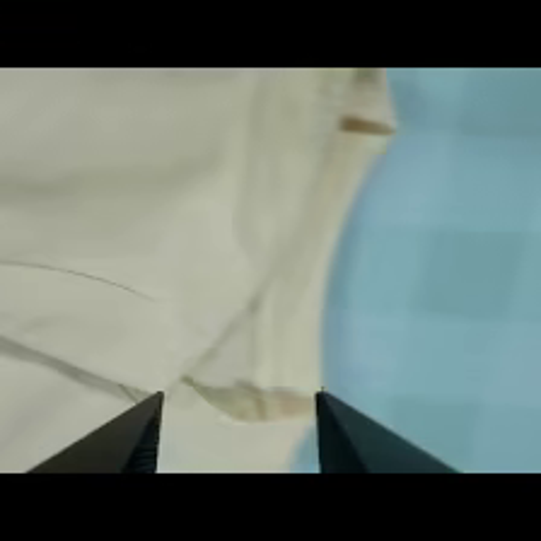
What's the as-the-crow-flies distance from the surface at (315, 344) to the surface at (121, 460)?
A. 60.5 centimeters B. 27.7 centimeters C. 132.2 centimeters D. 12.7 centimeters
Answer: D. 12.7 centimeters
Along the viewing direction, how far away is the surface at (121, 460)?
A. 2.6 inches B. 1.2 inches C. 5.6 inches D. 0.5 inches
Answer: C. 5.6 inches
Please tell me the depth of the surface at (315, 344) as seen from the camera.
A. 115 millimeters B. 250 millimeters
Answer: B. 250 millimeters
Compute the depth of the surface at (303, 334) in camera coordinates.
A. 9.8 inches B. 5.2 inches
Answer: A. 9.8 inches
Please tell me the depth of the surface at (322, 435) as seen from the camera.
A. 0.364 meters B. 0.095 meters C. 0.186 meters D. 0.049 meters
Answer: C. 0.186 meters
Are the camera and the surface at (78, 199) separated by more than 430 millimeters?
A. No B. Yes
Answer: A. No
